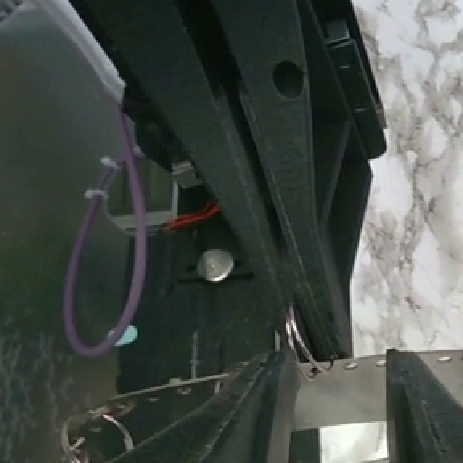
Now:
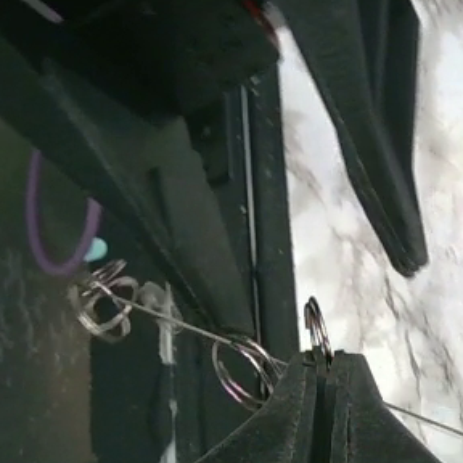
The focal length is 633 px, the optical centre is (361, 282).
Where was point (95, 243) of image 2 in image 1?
[128, 329]
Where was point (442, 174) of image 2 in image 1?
[460, 276]
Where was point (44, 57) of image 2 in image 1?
moved
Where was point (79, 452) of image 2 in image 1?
out of view
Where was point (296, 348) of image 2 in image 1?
[316, 437]
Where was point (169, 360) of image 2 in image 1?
hidden
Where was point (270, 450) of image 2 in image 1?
on the gripper
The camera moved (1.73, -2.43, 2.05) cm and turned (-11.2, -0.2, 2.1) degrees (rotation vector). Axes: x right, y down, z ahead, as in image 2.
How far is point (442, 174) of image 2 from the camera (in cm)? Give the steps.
Match in image 1: (460, 276)
Lens distortion: small
Without the rotation = (460, 276) rotated by (11.2, 0.2, -2.1) degrees = (462, 147)
Parallax in y = 147 − 174 = -27 px
Pixels from centre = 147 − 282 = -135 px
Depth = (focal length × move down − pixels from centre × move ahead) ÷ parallax = (633 × (-2.43) − (-135) × 2.05) ÷ (-27) = (-1538.19 − (-276.75)) ÷ (-27) = -1261.44 ÷ (-27) = 46.7 cm
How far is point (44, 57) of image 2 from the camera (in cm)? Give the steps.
Match in image 1: it moved, so can't triangulate
Estimated depth ≈ 14.1 cm
